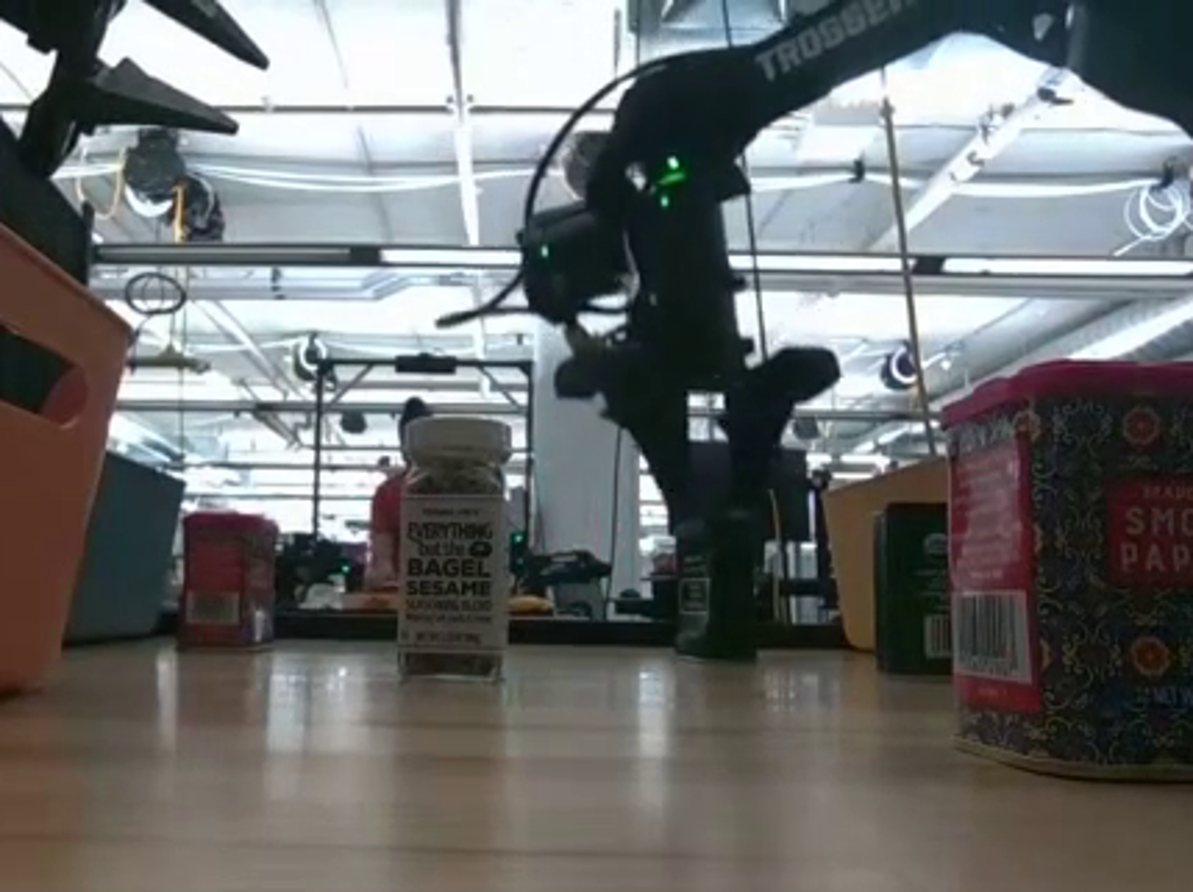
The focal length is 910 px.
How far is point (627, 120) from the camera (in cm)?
56.1
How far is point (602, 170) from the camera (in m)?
0.572
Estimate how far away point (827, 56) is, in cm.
52.8
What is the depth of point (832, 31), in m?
0.529
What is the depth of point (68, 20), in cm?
47.9
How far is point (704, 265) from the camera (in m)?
0.550
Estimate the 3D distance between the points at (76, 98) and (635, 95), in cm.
32.4
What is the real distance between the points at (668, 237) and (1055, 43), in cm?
24.0
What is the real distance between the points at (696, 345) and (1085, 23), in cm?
25.1
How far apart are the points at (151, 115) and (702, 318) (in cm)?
32.8
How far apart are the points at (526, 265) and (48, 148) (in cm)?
28.8
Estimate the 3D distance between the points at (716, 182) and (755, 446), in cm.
16.4
